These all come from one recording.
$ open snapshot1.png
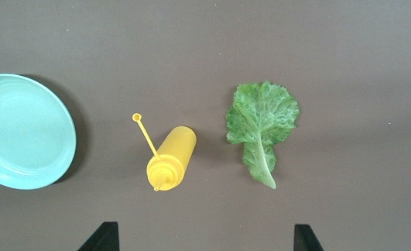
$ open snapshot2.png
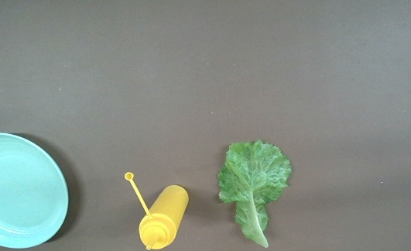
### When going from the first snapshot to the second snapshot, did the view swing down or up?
Up.

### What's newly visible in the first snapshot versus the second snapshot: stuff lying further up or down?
Down.

